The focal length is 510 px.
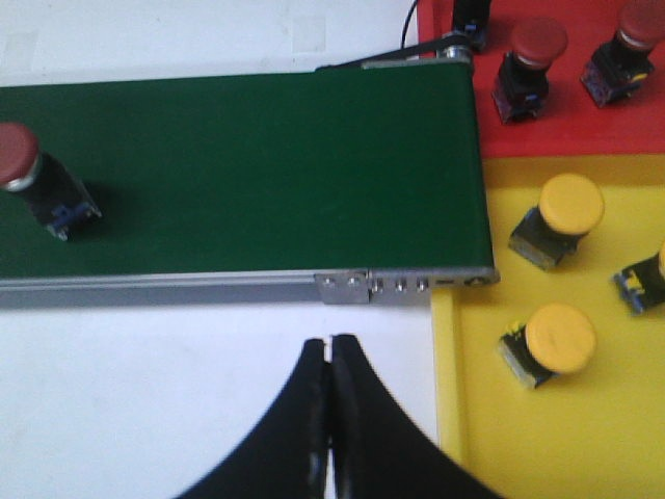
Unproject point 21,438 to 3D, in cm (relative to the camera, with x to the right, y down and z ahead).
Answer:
(-21.8, 14.2, 36.5)

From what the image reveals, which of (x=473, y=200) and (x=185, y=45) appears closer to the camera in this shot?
(x=473, y=200)

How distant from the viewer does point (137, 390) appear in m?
0.371

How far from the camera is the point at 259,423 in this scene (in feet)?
0.260

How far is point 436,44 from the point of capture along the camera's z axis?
375mm

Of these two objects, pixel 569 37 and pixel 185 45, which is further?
pixel 185 45

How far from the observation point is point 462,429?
0.324 m

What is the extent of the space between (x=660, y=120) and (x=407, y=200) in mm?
237

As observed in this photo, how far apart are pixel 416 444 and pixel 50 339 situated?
1.283ft

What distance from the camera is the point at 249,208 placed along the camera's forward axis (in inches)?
13.29

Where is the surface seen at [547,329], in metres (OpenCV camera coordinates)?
(0.122, 0.051, 0.287)

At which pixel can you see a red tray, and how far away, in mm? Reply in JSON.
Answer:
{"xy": [561, 120], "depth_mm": 417}

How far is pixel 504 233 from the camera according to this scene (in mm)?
389

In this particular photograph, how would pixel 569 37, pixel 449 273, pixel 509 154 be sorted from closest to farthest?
pixel 449 273
pixel 509 154
pixel 569 37

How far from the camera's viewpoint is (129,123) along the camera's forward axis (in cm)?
36.7

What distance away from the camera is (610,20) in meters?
0.448

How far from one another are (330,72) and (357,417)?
12.78 inches

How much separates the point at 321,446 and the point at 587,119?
1.376 feet

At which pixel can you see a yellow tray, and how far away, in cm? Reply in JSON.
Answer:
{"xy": [582, 437], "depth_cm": 33.4}
